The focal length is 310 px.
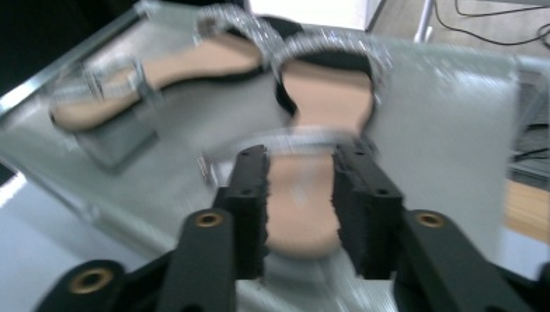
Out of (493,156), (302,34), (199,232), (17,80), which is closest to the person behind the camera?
(199,232)

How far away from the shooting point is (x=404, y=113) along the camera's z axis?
25.0 cm

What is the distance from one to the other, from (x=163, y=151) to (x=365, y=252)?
0.707 ft

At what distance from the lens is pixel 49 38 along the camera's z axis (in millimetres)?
1154

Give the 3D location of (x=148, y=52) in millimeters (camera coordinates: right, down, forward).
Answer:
(-151, -122, 358)

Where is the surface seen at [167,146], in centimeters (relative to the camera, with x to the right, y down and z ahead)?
(-9.2, -0.8, 25.9)

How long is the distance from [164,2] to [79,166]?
147.4cm

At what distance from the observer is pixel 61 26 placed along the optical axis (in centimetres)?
117.6

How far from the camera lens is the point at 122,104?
226mm

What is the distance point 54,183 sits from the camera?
24.2 cm

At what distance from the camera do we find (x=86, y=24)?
1248 mm

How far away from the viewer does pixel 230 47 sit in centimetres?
30.6

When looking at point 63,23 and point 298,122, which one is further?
point 63,23

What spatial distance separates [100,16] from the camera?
1.282 metres

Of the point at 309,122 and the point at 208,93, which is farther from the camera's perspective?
the point at 208,93

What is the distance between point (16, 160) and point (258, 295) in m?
0.250

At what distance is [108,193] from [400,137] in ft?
0.753

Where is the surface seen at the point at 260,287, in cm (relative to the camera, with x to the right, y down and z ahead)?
(-0.8, 7.5, 17.5)

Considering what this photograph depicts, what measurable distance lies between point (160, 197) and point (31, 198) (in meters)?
0.394

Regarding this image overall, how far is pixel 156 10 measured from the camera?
403 millimetres

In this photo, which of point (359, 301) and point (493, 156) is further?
point (493, 156)

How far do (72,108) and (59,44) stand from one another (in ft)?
4.137

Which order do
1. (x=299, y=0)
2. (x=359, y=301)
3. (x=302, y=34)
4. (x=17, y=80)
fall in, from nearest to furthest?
(x=359, y=301)
(x=302, y=34)
(x=17, y=80)
(x=299, y=0)
